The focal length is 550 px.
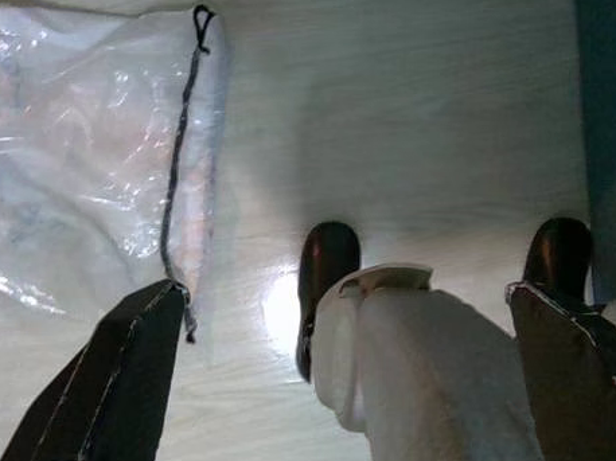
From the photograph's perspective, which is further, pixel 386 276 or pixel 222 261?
pixel 222 261

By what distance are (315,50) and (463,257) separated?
27.9 cm

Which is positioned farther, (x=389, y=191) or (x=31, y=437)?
(x=389, y=191)

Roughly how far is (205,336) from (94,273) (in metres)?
0.139

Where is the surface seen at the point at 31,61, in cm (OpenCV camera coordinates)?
(-26.8, -16.4, 53.4)

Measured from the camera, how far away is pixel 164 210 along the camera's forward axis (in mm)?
566

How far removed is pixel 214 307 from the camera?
612 millimetres

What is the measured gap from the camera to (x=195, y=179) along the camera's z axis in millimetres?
564

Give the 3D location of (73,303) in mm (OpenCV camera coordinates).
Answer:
(-255, 79, 595)

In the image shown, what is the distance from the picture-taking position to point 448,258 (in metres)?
0.614

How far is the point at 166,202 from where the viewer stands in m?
0.563

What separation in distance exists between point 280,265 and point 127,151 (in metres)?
0.201

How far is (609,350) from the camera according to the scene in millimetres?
80

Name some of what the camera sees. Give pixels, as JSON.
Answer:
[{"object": "crumpled clear plastic bag", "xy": [28, 151]}]

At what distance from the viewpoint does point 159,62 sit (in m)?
0.547

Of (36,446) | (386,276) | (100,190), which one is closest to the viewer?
(36,446)

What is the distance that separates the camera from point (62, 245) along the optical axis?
22.46 inches

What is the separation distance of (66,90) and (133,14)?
103 millimetres
